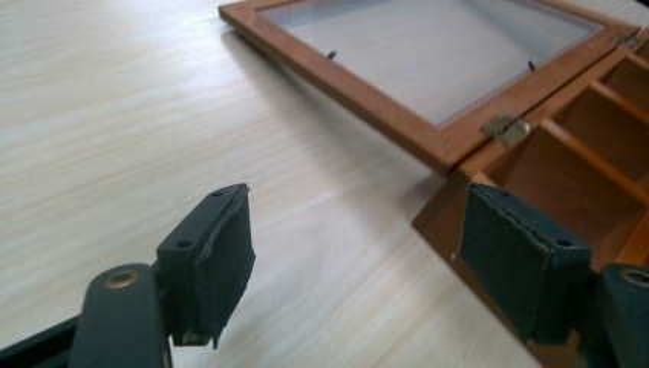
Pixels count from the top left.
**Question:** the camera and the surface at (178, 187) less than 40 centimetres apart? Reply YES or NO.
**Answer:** YES

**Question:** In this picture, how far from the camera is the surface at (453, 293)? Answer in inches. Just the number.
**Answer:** 6.4

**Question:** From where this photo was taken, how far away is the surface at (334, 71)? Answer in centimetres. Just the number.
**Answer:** 19.5

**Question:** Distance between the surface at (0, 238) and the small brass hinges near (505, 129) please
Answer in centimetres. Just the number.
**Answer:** 22.9

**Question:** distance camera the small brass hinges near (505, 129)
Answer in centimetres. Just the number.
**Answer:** 15.9

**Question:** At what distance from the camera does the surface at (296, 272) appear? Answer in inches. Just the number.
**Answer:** 6.1

